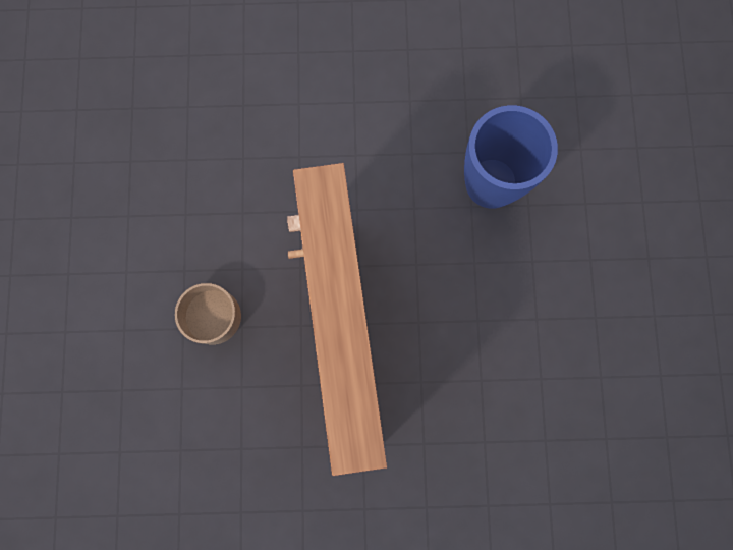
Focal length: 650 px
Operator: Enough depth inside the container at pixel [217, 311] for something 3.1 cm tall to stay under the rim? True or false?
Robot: false
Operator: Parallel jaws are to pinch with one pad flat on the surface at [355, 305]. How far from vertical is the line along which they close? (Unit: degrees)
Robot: 0
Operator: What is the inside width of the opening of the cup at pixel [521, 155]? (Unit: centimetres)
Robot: 4.9
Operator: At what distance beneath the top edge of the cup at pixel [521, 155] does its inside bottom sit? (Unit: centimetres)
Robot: 7.0
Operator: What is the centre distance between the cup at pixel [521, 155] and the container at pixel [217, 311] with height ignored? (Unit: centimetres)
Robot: 22.8
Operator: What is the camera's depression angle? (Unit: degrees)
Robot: 80
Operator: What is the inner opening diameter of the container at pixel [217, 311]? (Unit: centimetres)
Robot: 3.8
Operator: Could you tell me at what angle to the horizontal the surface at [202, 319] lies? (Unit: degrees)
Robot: 0
